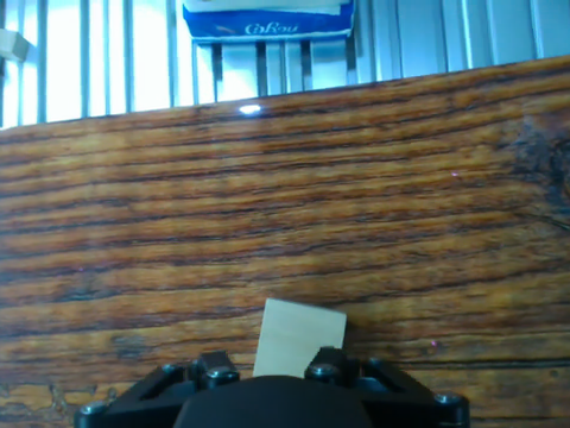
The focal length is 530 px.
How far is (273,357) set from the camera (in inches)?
15.51

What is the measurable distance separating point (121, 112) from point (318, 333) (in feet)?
0.859

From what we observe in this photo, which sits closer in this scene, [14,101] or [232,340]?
[232,340]

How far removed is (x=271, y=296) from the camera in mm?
456

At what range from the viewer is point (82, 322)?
0.459 m

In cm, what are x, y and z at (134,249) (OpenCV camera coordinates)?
(-13.0, 3.0, 46.4)

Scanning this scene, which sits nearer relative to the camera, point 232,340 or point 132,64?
point 232,340

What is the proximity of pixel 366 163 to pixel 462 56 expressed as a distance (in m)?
0.128

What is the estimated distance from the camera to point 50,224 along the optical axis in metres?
0.470

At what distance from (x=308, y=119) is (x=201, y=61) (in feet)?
0.364

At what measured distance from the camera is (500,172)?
459 mm

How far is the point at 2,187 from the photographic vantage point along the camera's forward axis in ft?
1.559

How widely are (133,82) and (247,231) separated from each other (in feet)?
0.559

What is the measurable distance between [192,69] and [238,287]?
0.651 ft

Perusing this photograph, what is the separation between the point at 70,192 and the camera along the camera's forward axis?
0.472 m

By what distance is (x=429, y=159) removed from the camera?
46.3 cm

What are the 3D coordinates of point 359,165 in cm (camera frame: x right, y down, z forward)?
(6.4, -4.2, 46.5)

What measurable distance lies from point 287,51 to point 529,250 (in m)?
0.269

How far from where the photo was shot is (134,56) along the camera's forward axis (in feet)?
1.593

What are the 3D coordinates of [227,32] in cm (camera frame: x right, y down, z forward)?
(-5.0, -15.6, 46.1)
